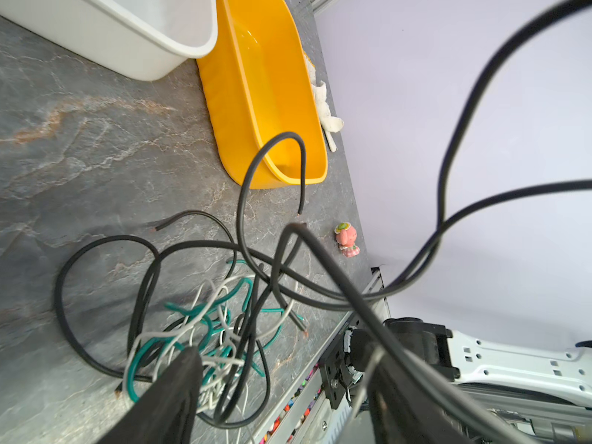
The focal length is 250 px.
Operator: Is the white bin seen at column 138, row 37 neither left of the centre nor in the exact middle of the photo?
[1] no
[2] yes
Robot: 1
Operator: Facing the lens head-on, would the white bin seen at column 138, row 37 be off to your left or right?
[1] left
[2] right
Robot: 2
